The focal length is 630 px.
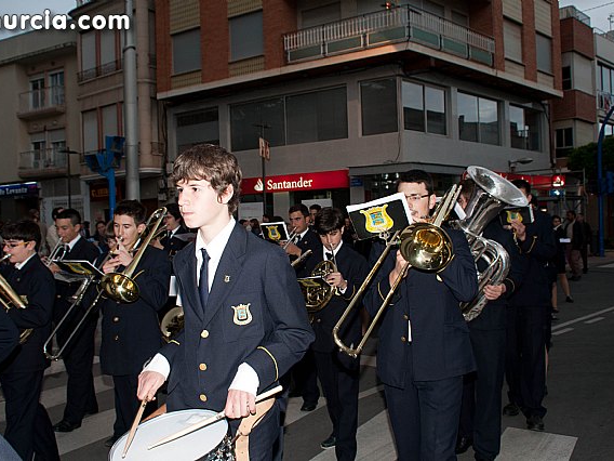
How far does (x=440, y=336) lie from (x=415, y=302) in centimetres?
24

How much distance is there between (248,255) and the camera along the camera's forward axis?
9.39ft

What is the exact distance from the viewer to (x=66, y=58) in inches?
1183

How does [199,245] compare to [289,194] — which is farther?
[289,194]

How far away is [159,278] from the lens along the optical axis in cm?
476

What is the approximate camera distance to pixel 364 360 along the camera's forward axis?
8.49 metres

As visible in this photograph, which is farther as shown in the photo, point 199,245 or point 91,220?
point 91,220

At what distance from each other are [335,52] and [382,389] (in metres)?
15.8

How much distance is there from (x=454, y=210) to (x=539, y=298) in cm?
155

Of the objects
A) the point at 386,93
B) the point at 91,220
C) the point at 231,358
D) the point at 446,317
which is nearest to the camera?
the point at 231,358

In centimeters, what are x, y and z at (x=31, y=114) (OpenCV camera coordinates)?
(-1338, -565, 3098)

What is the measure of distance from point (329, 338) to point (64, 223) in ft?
10.8

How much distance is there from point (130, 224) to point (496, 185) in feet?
9.50

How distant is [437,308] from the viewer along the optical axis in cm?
379

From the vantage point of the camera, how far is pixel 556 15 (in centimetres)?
2911

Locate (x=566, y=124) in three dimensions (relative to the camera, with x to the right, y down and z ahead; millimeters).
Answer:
(12663, -5133, 30694)

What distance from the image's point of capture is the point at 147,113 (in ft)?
84.6

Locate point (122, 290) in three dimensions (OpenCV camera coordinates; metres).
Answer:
(-1.31, 0.43, 4.52)

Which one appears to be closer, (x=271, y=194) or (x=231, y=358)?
(x=231, y=358)

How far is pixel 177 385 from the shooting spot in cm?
295

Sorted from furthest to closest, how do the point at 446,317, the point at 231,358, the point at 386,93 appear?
1. the point at 386,93
2. the point at 446,317
3. the point at 231,358

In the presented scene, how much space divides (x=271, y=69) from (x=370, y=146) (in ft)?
14.9

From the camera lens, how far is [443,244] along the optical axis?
3.52 m
